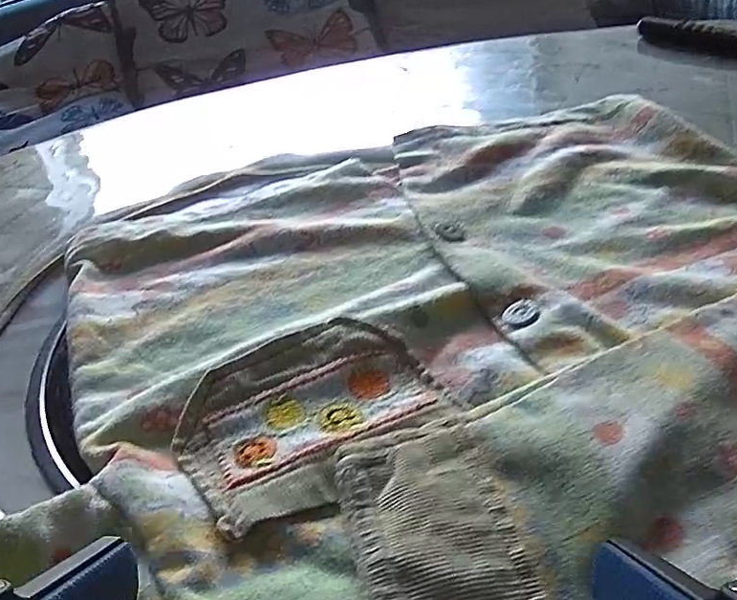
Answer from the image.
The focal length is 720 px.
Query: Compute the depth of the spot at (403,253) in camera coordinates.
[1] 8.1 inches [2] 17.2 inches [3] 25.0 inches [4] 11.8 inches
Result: [4]
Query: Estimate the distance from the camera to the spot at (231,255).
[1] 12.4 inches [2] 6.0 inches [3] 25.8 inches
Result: [1]
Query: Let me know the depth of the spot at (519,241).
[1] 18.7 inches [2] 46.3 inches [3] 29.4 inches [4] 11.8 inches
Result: [4]
